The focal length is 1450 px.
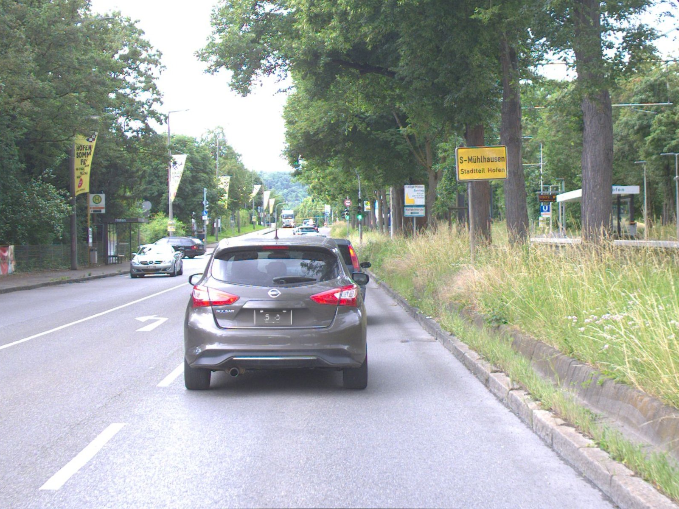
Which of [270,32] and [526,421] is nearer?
[526,421]

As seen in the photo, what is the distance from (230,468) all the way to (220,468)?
0.28 ft

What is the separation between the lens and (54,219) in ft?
194

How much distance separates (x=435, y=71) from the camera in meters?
35.7

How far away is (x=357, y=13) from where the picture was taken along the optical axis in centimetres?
2748

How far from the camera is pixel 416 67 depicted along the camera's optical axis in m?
36.3

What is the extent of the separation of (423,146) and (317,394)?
4266 centimetres

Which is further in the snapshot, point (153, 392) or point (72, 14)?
point (72, 14)

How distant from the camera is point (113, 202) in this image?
228 feet

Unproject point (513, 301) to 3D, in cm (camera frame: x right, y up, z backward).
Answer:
(212, -57, -1770)

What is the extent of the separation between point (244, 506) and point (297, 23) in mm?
31237

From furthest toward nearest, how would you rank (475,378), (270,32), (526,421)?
(270,32) → (475,378) → (526,421)

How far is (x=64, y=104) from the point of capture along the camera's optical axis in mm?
60643

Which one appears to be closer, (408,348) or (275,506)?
(275,506)

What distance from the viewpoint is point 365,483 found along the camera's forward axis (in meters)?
8.92

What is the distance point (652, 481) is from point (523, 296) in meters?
9.61

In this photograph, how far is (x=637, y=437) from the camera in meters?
9.70

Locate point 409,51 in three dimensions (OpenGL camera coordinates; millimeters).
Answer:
(1842, 5332, -38334)

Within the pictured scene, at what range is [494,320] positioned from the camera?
17.7 m

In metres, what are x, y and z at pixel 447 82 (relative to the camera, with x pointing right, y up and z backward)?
(3.11, 4.87, -41.60)

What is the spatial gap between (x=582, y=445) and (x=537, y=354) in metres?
5.25

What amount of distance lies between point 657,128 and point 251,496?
7254cm

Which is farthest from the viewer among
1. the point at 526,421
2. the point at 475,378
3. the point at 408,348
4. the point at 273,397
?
the point at 408,348
